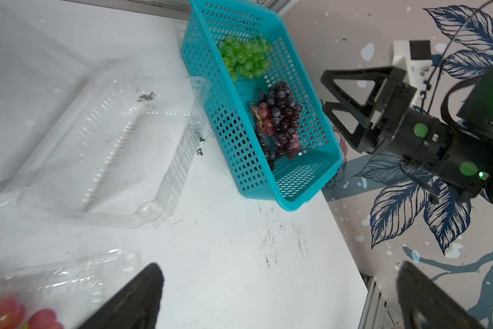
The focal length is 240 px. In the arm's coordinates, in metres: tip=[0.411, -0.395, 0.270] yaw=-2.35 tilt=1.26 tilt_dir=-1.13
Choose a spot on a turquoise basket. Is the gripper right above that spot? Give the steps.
Turquoise basket: at (223, 14)
Where the gripper would land: (88, 306)
Offset right in the image ≈ 0.020 m
Offset up in the image ≈ 0.411 m
Image right, in the arm's axes = (cos(yaw), sin(yaw)) = (cos(-2.35), sin(-2.35)) = (-0.703, -0.711)
Image up, in the arm's axes = (-sin(yaw), cos(yaw)) = (0.711, -0.703)
Move = offset right · image right + offset up · image up = 0.020 · (-0.703, -0.711) + 0.411 · (0.711, -0.703) = (0.278, -0.303) m
Goal = tip + move = (0.411, -0.395) + (0.278, -0.303) = (0.689, -0.698) m
Length of the move = √(0.278² + (-0.303)²) = 0.411 m
Lined up (within 0.02 m)? 0.411 ≥ 0.02, so no
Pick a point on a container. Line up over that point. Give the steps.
Container: at (107, 169)
Where the gripper would land: (88, 306)
Offset right in the image ≈ -0.034 m (measured in the arm's xy plane; from this camera angle, the point appears right of the landing spot)
Offset up in the image ≈ 0.125 m
Image right, in the arm's axes = (cos(yaw), sin(yaw)) = (cos(-2.35), sin(-2.35)) = (-0.703, -0.711)
Image up, in the arm's axes = (-sin(yaw), cos(yaw)) = (0.711, -0.703)
Move = offset right · image right + offset up · image up = -0.034 · (-0.703, -0.711) + 0.125 · (0.711, -0.703) = (0.113, -0.064) m
Goal = tip + move = (0.411, -0.395) + (0.113, -0.064) = (0.524, -0.459) m
Length of the move = √(0.113² + (-0.064)²) = 0.130 m
Already lined up (within 0.02 m)? 0.130 ≥ 0.02, so no
